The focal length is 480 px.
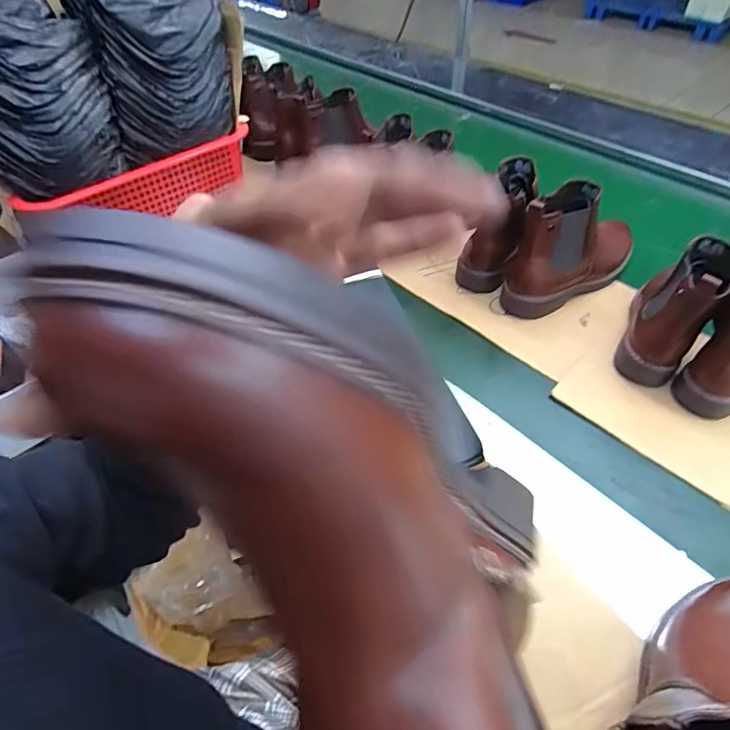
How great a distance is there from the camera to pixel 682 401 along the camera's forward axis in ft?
1.929

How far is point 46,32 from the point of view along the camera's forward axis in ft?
1.942

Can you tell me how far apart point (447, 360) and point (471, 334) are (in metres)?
0.071

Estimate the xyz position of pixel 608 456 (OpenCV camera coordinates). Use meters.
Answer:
(0.283, 0.106, 0.556)

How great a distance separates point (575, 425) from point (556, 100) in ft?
3.149

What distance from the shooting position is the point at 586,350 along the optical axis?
65.4cm

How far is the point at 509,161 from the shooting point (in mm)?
701

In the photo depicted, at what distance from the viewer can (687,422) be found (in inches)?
22.96

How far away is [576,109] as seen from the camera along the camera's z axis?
1.162 meters

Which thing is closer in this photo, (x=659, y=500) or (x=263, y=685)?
(x=263, y=685)

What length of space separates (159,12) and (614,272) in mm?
740

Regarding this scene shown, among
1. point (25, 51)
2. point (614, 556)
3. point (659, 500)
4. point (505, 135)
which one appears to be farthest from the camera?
point (505, 135)

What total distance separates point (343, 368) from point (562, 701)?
0.418 m

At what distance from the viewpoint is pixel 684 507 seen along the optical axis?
1.680 ft

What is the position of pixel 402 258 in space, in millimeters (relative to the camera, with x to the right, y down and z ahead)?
(62, -175, 787)

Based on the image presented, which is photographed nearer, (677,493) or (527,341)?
(677,493)

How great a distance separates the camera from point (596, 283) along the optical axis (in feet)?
2.397

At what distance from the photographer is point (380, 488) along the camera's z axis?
136mm

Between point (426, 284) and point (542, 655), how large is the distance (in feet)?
1.777

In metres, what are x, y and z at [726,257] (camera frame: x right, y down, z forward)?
(0.422, -0.126, 0.559)

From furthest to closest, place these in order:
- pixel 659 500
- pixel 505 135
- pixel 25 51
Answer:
1. pixel 505 135
2. pixel 25 51
3. pixel 659 500

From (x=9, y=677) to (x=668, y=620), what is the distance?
450mm

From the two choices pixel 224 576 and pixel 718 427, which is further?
pixel 224 576
